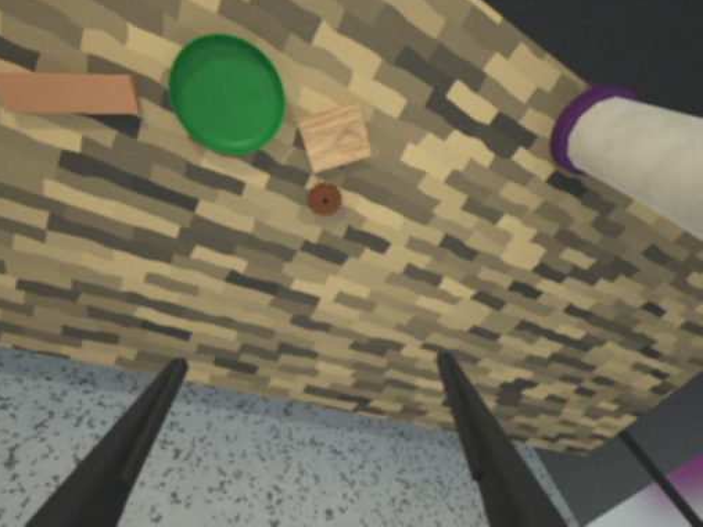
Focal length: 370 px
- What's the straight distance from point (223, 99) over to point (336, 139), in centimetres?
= 10.8
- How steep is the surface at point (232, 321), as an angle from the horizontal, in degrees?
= 0
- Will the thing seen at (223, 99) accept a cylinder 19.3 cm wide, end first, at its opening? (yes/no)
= no
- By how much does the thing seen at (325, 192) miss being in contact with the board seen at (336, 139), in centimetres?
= 1.4
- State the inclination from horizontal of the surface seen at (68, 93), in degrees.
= 0
